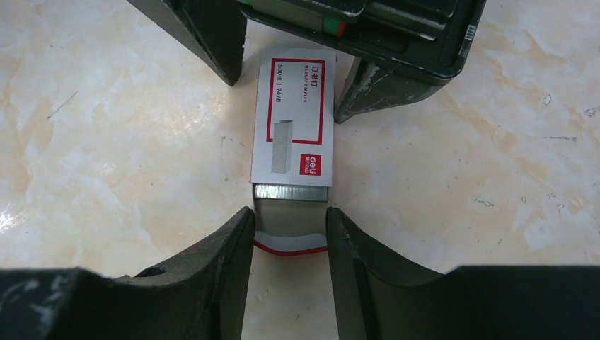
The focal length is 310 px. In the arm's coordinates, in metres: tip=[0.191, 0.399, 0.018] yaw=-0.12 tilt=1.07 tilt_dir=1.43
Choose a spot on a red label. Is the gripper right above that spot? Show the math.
Red label: at (309, 159)
Going straight down, the gripper lands at: (292, 214)
Offset right in the image ≈ 0.008 m
Offset up in the image ≈ 0.026 m
Image right, in the arm's axes = (cos(yaw), sin(yaw)) = (cos(-0.12), sin(-0.12)) = (0.993, -0.120)
Image up, in the arm's axes = (-sin(yaw), cos(yaw)) = (0.120, 0.993)
Move = offset right × image right + offset up × image up = 0.008 × (0.993, -0.120) + 0.026 × (0.120, 0.993) = (0.011, 0.025) m
Target = tip + move = (0.191, 0.399) + (0.011, 0.025) = (0.202, 0.424) m
Length of the move = √(0.011² + 0.025²) = 0.027 m
Lined up (within 0.02 m)? 0.027 ≥ 0.02, so no
